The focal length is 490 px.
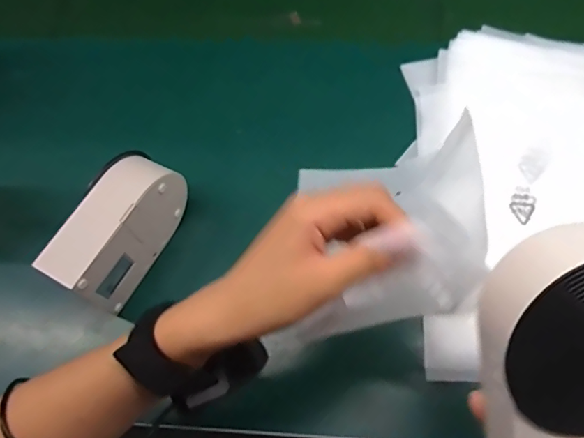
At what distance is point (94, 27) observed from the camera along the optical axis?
0.684 metres

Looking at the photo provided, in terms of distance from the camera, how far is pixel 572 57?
0.540m

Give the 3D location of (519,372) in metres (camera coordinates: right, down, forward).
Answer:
(0.107, 0.072, 0.226)

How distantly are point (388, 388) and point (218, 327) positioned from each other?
0.228 meters

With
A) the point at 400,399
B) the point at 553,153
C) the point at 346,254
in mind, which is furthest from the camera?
the point at 553,153

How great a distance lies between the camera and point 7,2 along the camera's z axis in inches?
34.61

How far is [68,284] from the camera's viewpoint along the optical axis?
39.6cm

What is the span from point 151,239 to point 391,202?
27.8 cm

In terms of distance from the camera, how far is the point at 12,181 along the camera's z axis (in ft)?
1.838

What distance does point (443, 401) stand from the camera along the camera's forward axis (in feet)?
1.390

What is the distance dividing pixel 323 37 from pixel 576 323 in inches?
19.41

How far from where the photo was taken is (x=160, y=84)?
22.26 inches

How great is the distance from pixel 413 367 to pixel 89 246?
0.295m

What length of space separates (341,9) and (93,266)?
448 mm

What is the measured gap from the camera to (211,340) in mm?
285

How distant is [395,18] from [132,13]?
1.187ft

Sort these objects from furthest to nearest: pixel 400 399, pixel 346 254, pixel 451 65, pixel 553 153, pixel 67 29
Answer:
pixel 67 29, pixel 451 65, pixel 553 153, pixel 400 399, pixel 346 254

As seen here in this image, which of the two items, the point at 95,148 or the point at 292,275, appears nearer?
the point at 292,275

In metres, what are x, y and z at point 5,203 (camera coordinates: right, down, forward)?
(-0.308, -0.017, 0.552)

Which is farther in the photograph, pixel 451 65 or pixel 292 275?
pixel 451 65

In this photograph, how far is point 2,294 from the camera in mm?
554

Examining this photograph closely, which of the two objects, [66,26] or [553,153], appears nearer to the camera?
[553,153]

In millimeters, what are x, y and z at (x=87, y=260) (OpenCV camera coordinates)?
(-162, 33, 404)
